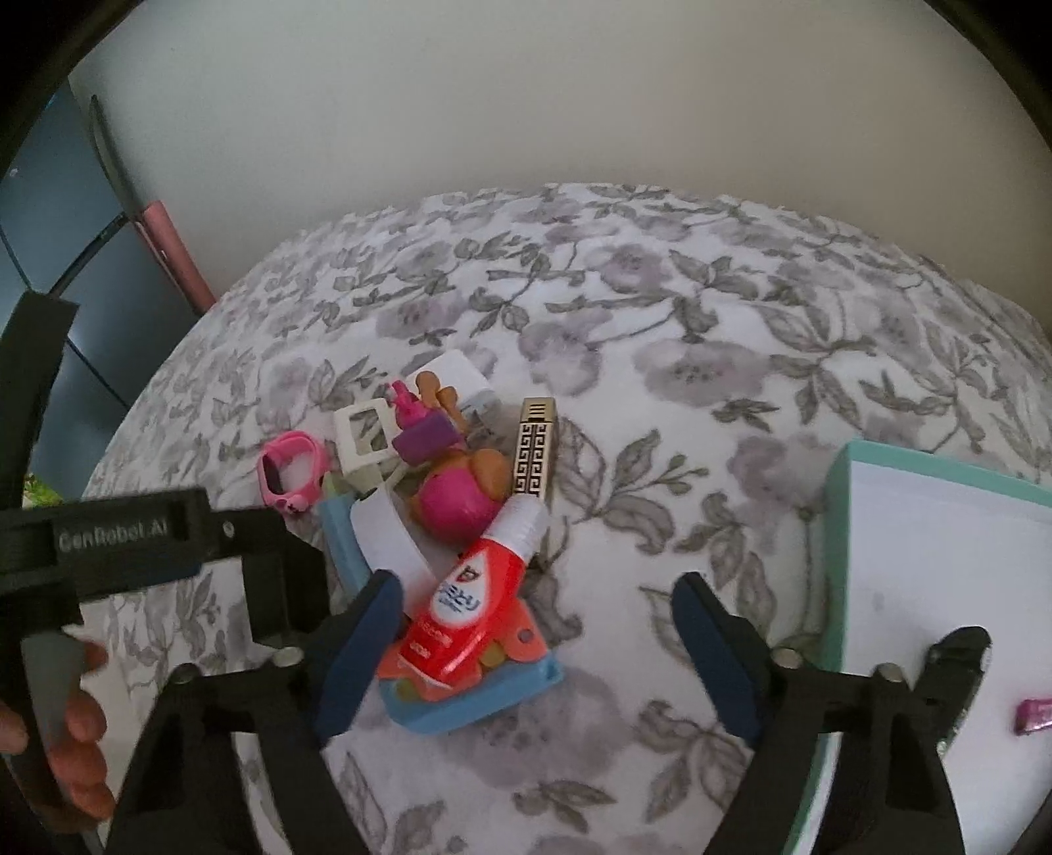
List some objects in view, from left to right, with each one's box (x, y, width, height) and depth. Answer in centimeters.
pink toy watch: [257, 431, 72, 83]; 23.4 cm
light blue plastic tray: [316, 494, 247, 241]; 12.9 cm
small pink object: [391, 380, 41, 50]; 16.4 cm
pink and orange toy: [391, 372, 121, 175]; 15.5 cm
red glue bottle: [399, 493, 149, 195]; 12.4 cm
small pink object: [416, 467, 87, 78]; 15.4 cm

